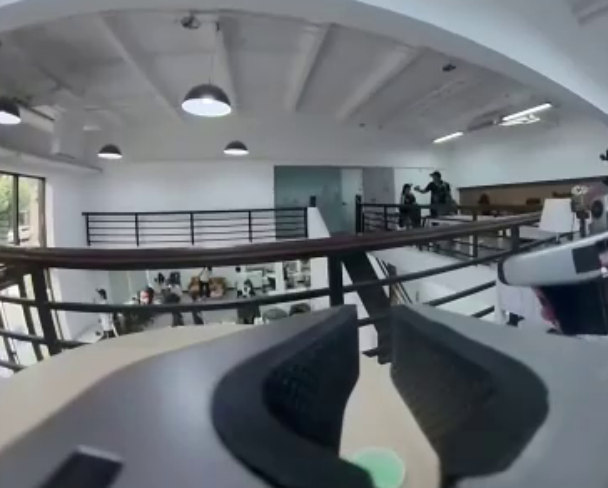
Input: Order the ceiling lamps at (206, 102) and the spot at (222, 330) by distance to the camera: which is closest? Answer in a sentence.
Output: The spot at (222, 330) is the nearer one.
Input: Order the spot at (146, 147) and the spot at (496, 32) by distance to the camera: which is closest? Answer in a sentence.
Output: The spot at (496, 32) is the nearer one.
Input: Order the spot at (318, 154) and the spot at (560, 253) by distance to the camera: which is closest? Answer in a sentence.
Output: The spot at (560, 253) is the nearer one.
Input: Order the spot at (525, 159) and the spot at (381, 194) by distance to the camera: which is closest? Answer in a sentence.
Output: The spot at (525, 159) is the nearer one.
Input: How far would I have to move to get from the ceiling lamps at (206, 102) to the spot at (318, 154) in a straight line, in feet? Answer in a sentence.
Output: It comes to 16.0 feet.
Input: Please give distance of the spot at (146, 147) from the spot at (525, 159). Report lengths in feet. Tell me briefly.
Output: 31.9 feet
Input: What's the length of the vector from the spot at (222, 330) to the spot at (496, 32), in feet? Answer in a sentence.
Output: I'd say 8.0 feet.
